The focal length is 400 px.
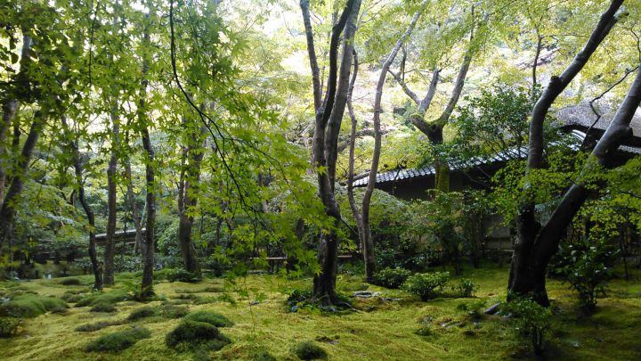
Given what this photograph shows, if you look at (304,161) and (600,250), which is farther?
(600,250)

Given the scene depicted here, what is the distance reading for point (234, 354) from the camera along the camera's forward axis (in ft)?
16.6

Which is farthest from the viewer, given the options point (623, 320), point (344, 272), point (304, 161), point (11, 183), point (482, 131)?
point (344, 272)

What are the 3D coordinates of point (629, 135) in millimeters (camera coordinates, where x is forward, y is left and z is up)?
(6984, -5395, 776)

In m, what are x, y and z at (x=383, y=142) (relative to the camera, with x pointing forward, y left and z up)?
(17.72, -2.78, 1.69)

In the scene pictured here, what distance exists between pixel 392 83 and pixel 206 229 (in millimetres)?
11167

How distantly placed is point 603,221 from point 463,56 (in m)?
6.19

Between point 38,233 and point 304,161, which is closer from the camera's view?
point 304,161

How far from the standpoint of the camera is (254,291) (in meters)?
2.88

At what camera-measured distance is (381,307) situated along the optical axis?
8.61m

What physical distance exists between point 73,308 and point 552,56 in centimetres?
2784

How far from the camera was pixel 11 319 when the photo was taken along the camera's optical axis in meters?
6.48

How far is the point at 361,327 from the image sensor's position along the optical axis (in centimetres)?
682

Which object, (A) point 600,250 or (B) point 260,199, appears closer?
(B) point 260,199

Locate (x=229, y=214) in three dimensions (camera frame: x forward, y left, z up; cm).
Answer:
(304, 69, -26)

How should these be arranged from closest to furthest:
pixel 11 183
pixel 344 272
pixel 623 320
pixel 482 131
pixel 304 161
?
pixel 304 161 → pixel 11 183 → pixel 623 320 → pixel 482 131 → pixel 344 272

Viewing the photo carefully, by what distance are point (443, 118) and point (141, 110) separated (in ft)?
41.0

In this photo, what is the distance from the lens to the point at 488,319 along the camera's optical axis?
23.0 ft

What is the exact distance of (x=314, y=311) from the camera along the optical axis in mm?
3154

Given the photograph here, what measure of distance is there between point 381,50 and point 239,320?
573cm

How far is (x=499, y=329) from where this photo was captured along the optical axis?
21.6ft

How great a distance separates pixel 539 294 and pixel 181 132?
20.9 ft

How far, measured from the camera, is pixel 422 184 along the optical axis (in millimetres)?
18078
